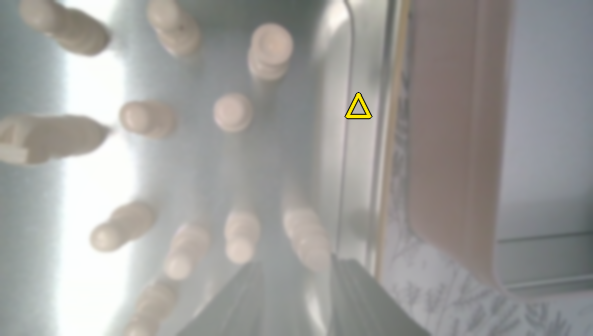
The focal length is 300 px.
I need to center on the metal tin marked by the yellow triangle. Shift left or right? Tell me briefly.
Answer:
Should be right.
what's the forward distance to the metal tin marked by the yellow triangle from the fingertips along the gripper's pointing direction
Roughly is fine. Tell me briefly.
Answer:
Around 7 centimetres to go.
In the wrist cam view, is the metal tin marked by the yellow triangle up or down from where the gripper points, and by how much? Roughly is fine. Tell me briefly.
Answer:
Nudge it 4 centimetres up.
